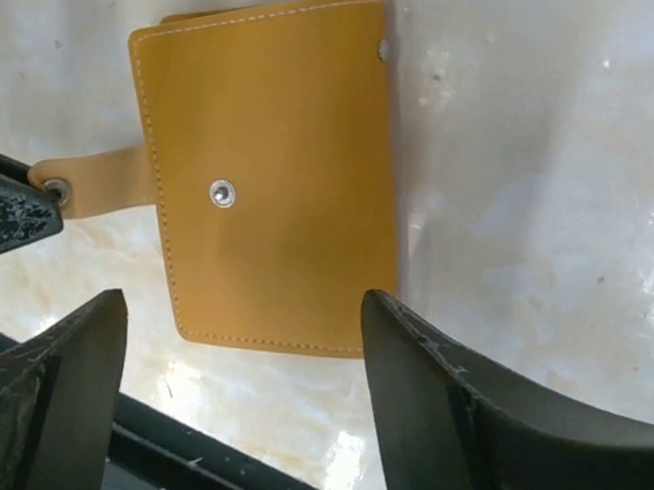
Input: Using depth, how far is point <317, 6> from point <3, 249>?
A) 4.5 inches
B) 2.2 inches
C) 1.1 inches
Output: A)
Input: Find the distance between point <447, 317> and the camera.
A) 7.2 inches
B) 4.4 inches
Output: A)
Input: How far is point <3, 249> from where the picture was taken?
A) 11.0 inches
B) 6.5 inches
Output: B)
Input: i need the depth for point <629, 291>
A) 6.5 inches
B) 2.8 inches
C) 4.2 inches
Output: A)
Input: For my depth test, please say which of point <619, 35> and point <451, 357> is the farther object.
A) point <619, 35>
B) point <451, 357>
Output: A)
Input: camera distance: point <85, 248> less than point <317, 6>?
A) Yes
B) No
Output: B)
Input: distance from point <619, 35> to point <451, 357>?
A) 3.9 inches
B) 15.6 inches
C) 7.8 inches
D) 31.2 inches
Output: A)
